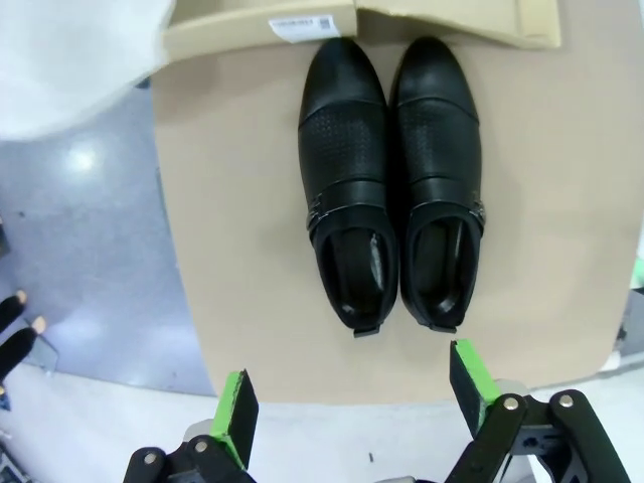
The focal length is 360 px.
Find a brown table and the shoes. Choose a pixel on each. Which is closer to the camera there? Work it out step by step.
Brown table: at (253, 251), depth ≈ 40.5 cm
Shoes: at (352, 151), depth ≈ 29.7 cm
Comparison: 29.7 < 40.5
Closer to the camera: shoes
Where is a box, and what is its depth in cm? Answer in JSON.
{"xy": [261, 30], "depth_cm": 26.5}
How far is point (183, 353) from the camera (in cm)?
153.8
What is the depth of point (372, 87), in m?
0.302
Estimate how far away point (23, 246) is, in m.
1.422
